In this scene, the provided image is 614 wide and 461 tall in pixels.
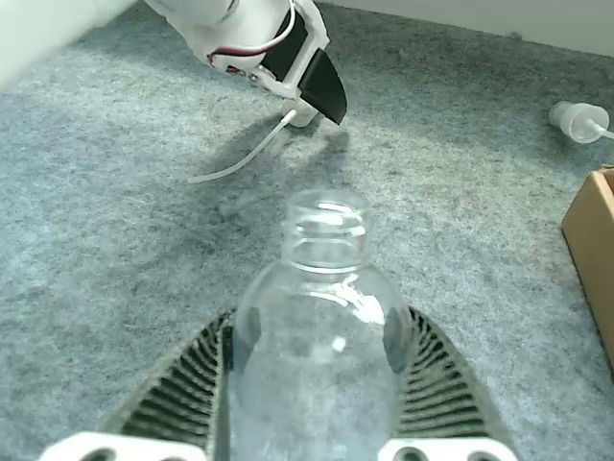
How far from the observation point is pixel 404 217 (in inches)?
9.98

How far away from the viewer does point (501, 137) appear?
0.301 metres

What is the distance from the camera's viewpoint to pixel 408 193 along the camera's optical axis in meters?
0.266

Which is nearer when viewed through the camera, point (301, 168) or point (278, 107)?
point (301, 168)

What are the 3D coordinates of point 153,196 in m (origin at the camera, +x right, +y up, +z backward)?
(-0.099, 0.021, -0.260)

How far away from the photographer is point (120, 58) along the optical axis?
359 mm

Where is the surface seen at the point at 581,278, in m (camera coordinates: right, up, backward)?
(0.136, -0.024, -0.224)

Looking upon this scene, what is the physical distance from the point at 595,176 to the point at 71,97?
347 millimetres

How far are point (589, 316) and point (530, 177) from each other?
0.098 m

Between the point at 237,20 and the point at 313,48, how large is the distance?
47mm

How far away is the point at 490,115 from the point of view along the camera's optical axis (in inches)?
12.43

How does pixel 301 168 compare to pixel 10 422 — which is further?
pixel 301 168

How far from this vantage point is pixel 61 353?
19.7cm

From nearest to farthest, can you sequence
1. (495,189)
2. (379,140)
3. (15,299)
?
(15,299) → (495,189) → (379,140)

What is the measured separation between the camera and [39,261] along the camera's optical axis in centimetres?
22.9

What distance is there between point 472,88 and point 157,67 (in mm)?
250

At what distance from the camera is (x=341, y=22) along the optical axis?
0.400 metres

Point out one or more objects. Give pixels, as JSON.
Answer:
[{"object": "clear bottle", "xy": [325, 241]}]
